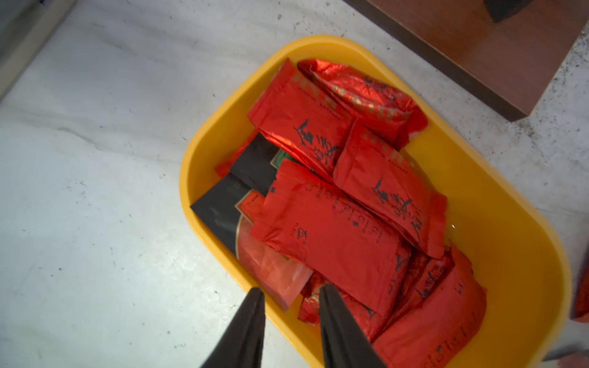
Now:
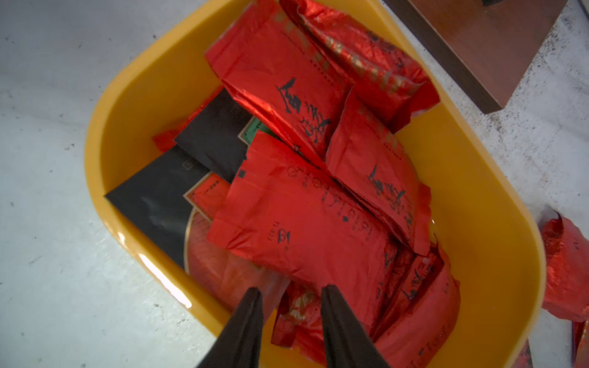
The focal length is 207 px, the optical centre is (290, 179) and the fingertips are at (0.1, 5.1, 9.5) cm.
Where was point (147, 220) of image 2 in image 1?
[213, 222]
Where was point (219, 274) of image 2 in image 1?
[259, 262]
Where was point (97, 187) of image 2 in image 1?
[186, 200]
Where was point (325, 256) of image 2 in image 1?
[337, 251]
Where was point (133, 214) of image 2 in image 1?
[205, 218]
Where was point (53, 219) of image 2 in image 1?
[152, 225]
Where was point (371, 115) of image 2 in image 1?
[376, 138]
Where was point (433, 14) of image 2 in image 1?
[440, 41]
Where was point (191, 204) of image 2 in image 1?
[239, 212]
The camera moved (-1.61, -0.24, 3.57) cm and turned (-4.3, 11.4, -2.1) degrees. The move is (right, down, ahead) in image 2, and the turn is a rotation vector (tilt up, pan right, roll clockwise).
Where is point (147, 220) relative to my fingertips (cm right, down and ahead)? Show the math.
Match in image 1: (213, 222)
Lens distortion: small
Corrected for the turn = (213, 222) rotated by (4.3, -11.4, 2.1) degrees = (162, 206)
Parallax in x = 162 - 147 = 15 px
Pixels from centre = 162 - 290 = -128 px
Depth = (focal length * move right - pixels from centre * move ahead) / parallax = (207 * (-1.61) - (-128) * 3.57) / 15 = (-333.27 - (-456.96)) / 15 = 123.69 / 15 = 8.2 cm
Right of the camera ~ -5.8 cm
Down from the camera ~ 1.5 cm
From the fingertips = (right, down, depth) - fingertips = (-5.8, 1.5, 8.2) - (0.1, 5.1, 9.5) = (-5.9, -3.6, -1.3) cm
Would the fingertips close on that exact spot? no
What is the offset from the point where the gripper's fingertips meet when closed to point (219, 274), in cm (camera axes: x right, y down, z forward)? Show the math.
Match in image 1: (259, 262)
Lens distortion: small
Corrected for the turn = (259, 262) rotated by (4.3, -11.4, 2.1) degrees = (214, 246)
Parallax in y = 246 - 274 = -28 px
Pixels from centre = 246 - 179 = 67 px
Depth = (focal length * move down - pixels from centre * move ahead) / parallax = (207 * (-0.24) - 67 * 3.57) / (-28) = (-49.68 - 239.19) / (-28) = -288.87 / (-28) = 10.3 cm
Right of the camera ~ -3.6 cm
Down from the camera ~ 4.4 cm
From the fingertips = (right, down, depth) - fingertips = (-3.6, 4.4, 10.3) - (0.1, 5.1, 9.5) = (-3.7, -0.7, 0.8) cm
Would the fingertips close on that exact spot? maybe
